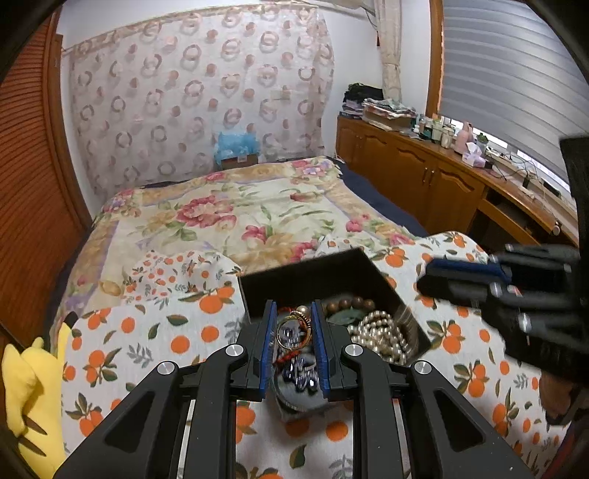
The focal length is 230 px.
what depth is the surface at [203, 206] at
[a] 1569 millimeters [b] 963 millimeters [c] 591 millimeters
b
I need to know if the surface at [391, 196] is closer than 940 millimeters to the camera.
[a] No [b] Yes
a
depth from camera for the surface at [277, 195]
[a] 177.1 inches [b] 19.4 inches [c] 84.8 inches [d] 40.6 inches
d
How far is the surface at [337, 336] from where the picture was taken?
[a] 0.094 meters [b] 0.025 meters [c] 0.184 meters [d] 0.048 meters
a
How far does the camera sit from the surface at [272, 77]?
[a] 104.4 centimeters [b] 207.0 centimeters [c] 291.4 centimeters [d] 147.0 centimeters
d
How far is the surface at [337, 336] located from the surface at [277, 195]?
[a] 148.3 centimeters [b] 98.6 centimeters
b
